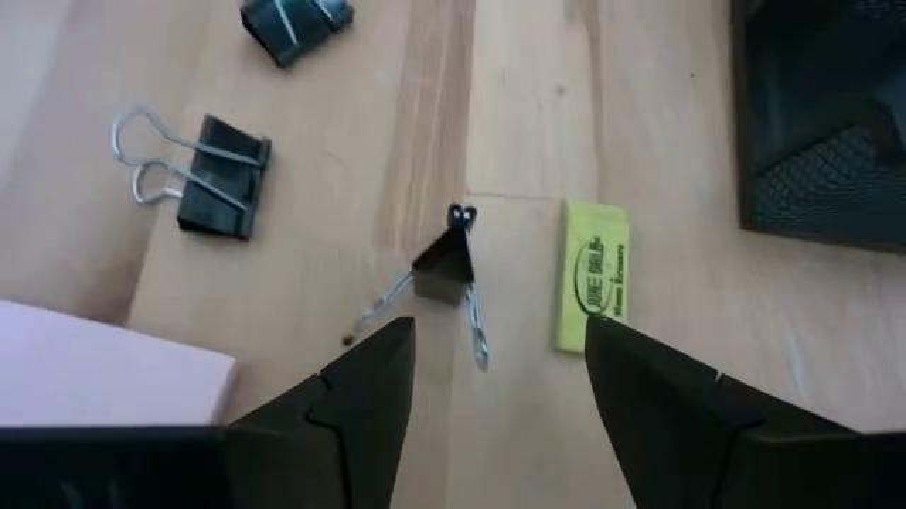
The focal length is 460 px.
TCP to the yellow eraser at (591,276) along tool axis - 0.037 m
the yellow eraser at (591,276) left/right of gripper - Right
